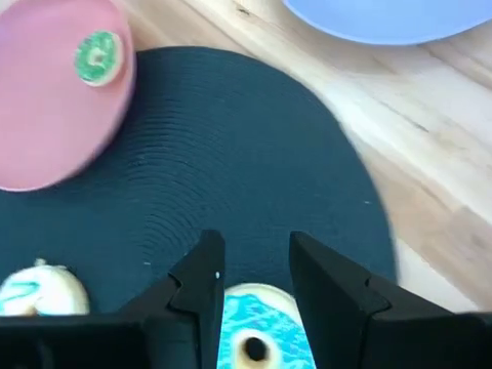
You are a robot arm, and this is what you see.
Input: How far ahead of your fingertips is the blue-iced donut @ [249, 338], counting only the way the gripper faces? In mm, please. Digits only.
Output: 70
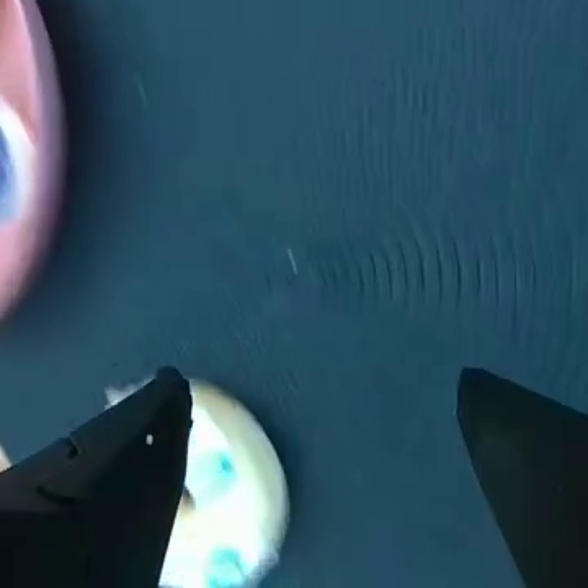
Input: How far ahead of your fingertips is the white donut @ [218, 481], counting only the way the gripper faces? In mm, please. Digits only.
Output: 59
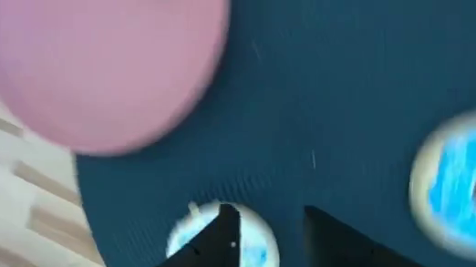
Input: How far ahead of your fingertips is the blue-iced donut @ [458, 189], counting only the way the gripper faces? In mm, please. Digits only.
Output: 64
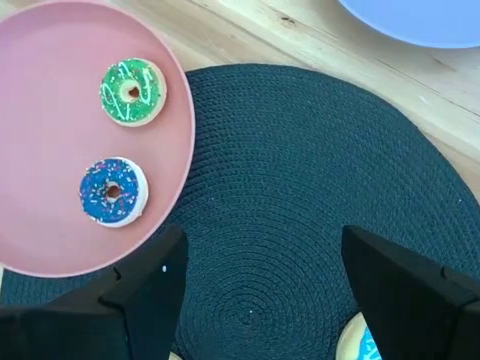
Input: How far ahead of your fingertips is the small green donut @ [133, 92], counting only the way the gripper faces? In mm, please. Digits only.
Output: 143
